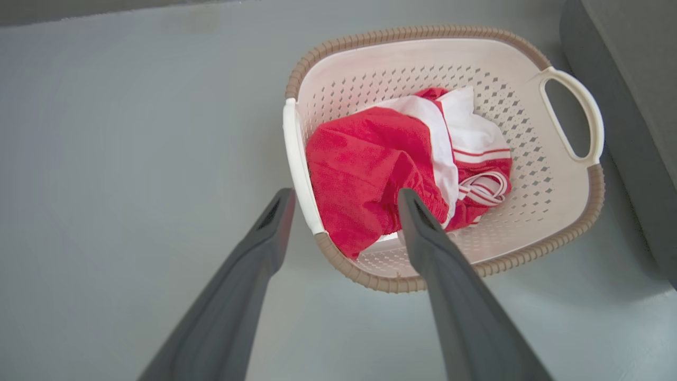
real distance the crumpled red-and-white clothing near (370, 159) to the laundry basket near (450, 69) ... 6 in.
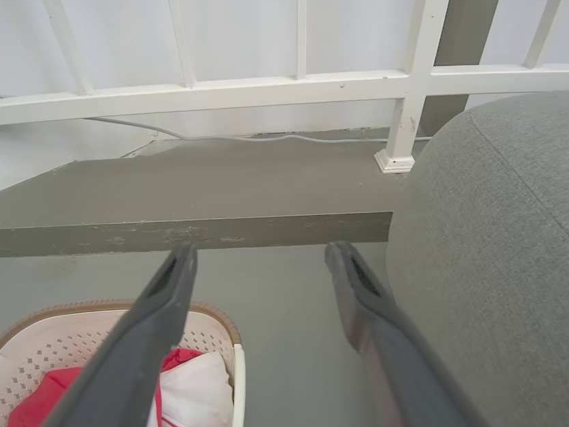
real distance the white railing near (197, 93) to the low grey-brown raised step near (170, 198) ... 8 in.
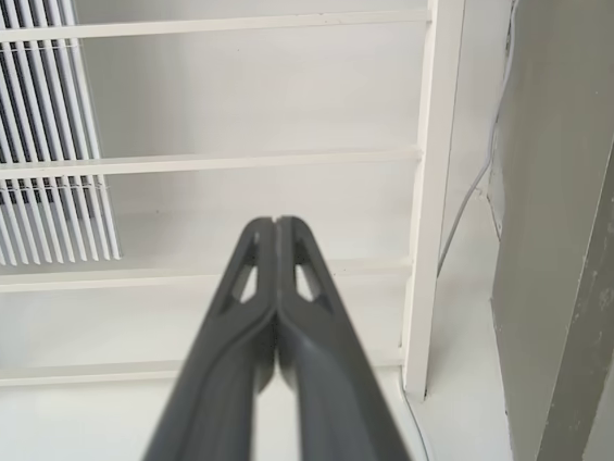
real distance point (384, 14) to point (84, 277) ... 25 in.
